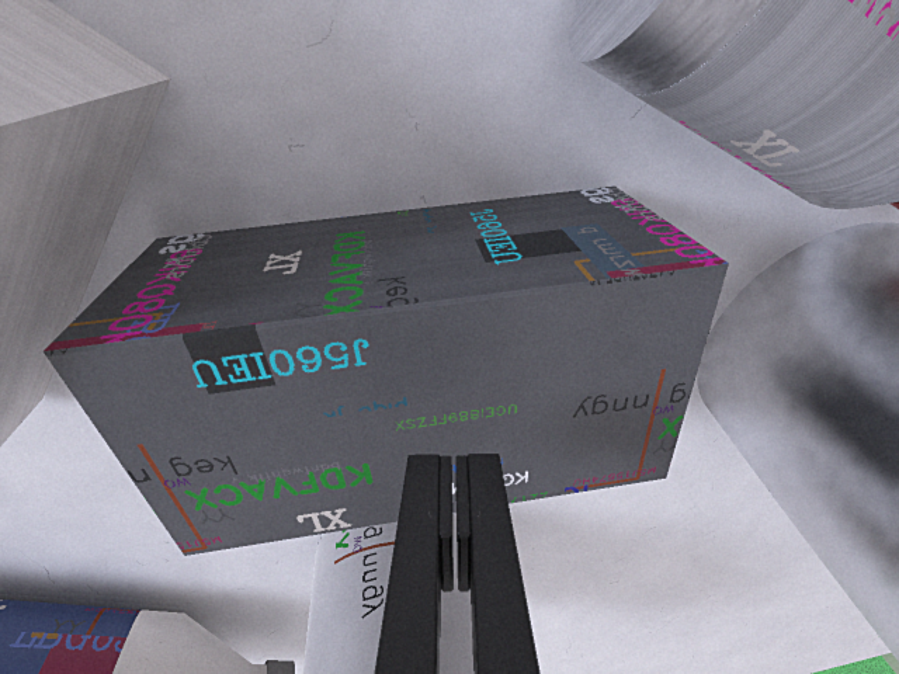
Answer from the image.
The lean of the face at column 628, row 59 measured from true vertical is 28°.
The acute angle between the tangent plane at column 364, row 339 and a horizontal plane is 0°.
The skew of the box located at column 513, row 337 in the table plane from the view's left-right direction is 4°.
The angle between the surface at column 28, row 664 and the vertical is 6°.
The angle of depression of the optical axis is 55°.
